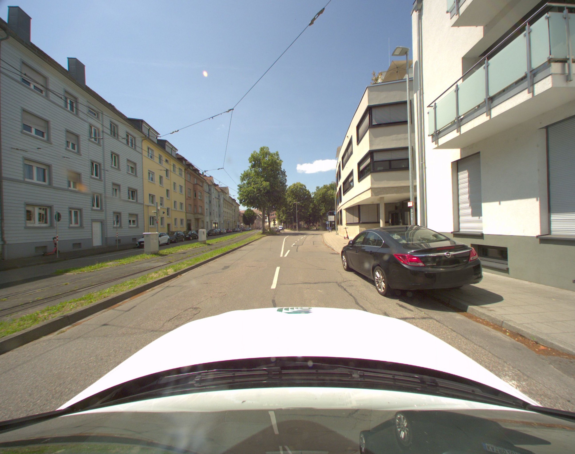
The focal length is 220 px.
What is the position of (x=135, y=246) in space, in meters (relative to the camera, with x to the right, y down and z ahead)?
(-16.08, 2.08, 22.19)

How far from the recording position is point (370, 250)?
17.5 feet

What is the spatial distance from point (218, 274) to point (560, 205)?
29.2 feet

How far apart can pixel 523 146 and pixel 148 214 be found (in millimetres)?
33373

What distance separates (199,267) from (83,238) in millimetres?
16407

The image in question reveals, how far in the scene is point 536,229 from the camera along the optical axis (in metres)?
4.87

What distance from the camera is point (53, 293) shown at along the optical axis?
5597mm

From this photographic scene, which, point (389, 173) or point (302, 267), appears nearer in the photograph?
point (302, 267)

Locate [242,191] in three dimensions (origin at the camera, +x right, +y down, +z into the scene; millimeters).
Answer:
(-8976, -6249, 39643)

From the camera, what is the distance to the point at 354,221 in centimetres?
2191

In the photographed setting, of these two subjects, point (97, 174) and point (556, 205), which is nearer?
point (556, 205)

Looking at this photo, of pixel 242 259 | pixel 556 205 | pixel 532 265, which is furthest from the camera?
pixel 242 259

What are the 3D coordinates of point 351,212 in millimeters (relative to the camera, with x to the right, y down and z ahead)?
(6418, -1411, 23004)

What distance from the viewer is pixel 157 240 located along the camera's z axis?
45.7ft

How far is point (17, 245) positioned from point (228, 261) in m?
14.1

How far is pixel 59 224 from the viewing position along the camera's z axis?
15.9m

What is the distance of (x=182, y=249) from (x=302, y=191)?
212 ft

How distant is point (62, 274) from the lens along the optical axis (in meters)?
8.02

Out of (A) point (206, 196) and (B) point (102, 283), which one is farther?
(A) point (206, 196)

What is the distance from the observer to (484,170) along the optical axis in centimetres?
609

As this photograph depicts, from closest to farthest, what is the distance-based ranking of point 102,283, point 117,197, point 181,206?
point 102,283 < point 117,197 < point 181,206

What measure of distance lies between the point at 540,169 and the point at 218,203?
2818 inches

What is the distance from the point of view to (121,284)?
6044mm
